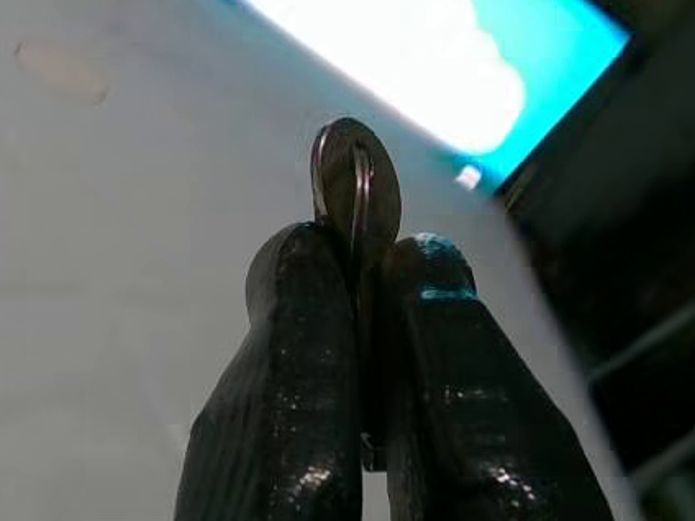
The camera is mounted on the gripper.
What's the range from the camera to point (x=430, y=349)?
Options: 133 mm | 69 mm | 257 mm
69 mm
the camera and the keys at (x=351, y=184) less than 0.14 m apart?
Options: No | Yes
Yes
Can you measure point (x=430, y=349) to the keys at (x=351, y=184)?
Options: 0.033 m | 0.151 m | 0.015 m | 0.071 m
0.033 m
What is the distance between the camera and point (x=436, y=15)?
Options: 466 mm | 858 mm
858 mm
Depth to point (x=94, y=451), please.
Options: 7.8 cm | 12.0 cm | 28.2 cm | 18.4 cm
18.4 cm
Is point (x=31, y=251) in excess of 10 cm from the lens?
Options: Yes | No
Yes
